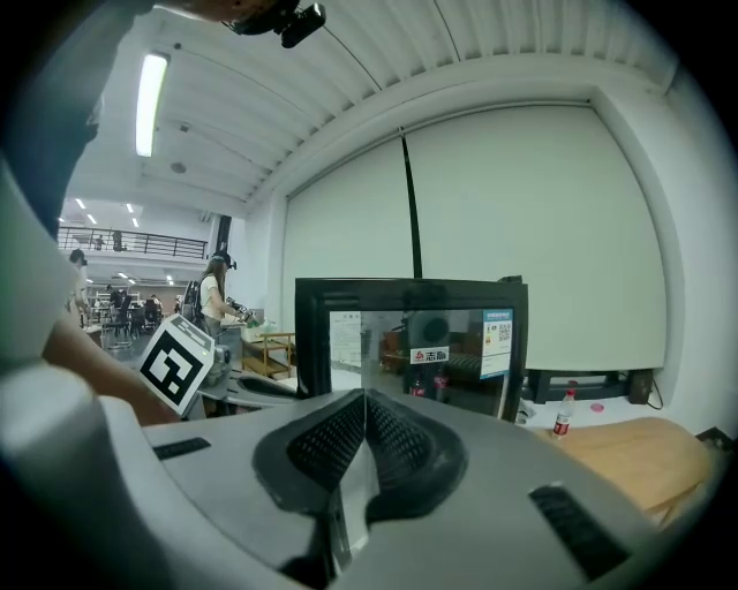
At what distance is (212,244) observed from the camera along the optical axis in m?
4.500

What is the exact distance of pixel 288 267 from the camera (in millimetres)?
1986

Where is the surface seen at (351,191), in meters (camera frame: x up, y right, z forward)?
(1.030, -0.167, 1.485)

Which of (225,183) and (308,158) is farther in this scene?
(225,183)

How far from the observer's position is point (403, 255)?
122.1 cm

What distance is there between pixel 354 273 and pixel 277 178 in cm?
173.3

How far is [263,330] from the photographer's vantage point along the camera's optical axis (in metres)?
1.528

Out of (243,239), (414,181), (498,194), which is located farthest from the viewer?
(243,239)

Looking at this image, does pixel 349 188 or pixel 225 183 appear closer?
pixel 349 188

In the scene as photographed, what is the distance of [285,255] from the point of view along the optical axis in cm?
204.4

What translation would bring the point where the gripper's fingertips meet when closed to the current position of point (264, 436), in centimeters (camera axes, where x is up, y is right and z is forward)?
(0.2, -3.3, -5.6)

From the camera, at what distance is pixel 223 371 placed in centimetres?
16.2

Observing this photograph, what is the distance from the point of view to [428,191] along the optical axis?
1.125 m

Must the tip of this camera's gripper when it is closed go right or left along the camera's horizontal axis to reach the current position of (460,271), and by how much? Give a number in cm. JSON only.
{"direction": "right", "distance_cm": 59.1}

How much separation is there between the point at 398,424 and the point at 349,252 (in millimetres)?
1497

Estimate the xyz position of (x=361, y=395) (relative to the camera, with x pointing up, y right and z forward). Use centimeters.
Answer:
(-5.8, -0.4, 9.9)

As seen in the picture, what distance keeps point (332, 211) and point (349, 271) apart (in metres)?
0.681

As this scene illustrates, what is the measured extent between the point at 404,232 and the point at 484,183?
65.5cm

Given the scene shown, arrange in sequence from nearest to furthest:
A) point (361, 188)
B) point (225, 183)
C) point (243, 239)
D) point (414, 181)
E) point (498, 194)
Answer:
point (498, 194)
point (414, 181)
point (361, 188)
point (225, 183)
point (243, 239)

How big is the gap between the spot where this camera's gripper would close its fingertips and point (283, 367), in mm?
1748

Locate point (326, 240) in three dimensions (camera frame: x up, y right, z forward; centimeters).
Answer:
(59.6, -41.2, 163.8)

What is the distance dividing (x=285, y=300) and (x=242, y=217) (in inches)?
73.34

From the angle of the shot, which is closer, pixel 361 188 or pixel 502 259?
pixel 502 259

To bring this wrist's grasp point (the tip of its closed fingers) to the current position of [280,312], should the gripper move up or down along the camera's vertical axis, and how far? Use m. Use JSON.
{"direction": "down", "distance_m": 0.100}

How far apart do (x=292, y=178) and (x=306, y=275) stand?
4.099 feet

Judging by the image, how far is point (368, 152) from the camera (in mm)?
1384

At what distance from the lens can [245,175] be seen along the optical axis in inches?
72.11
